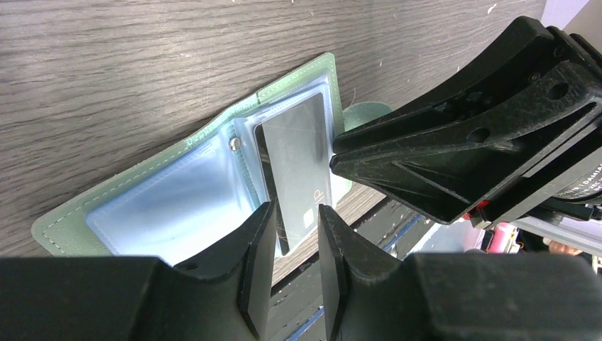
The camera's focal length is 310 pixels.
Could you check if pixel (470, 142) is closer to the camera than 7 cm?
No.

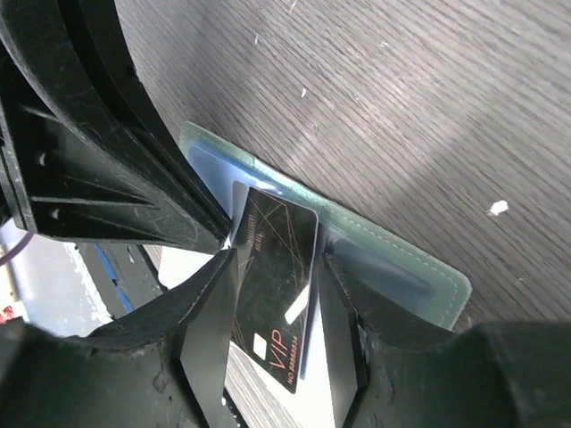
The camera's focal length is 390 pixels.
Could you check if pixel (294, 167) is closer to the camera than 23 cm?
Yes.

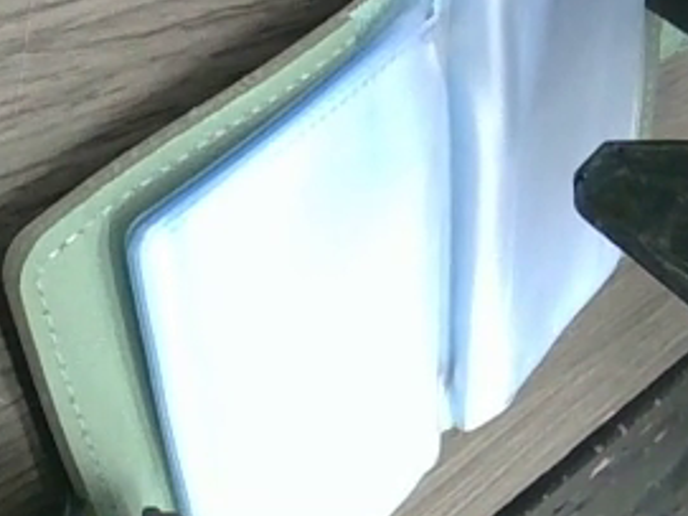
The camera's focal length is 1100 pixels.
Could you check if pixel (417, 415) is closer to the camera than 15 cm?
No.

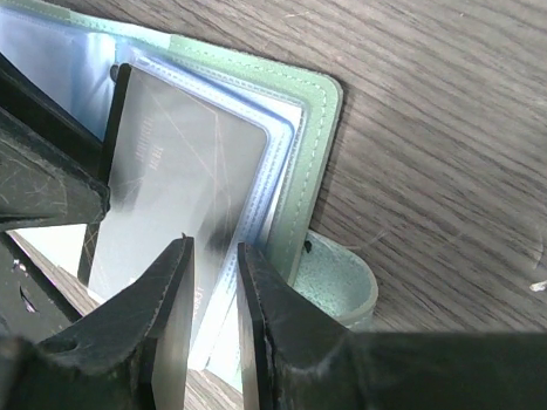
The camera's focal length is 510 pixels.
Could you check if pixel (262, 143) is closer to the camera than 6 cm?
No.

